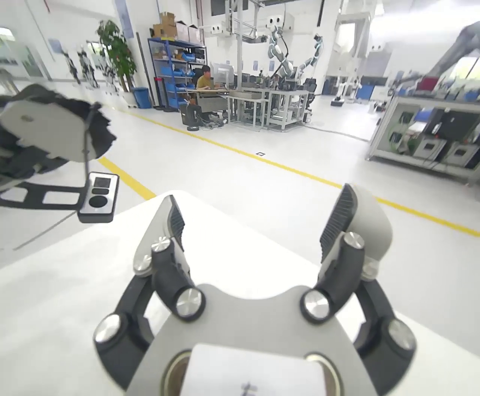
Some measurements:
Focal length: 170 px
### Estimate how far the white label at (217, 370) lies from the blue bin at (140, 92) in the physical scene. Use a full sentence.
The actual distance between the blue bin at (140, 92) and the white label at (217, 370) is close to 592 cm.

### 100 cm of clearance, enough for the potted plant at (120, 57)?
Yep

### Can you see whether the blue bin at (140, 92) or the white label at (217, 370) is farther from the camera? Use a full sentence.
Depth comparison of the blue bin at (140, 92) and the white label at (217, 370): the farther is the blue bin.

